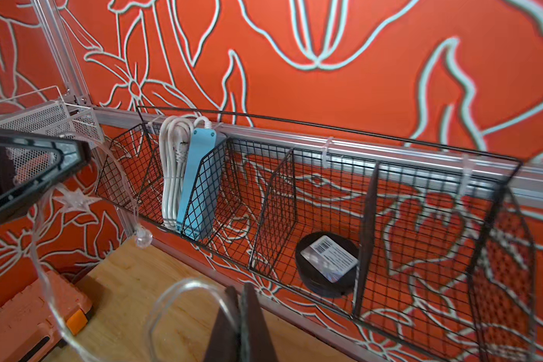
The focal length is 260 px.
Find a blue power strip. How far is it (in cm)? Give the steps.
Location: (195, 227)
Opposite edges: (183, 181), (219, 187)
Size in pixels = √((219 − 183)² + (187 − 181)²) = 36 px
Actual size ≈ 5.8 cm
Depth = focal length × actual size ÷ size in pixels = 260 × 5.8 ÷ 36 = 41.9 cm
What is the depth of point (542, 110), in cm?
24.2
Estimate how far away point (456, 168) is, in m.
0.274
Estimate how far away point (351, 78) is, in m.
0.321
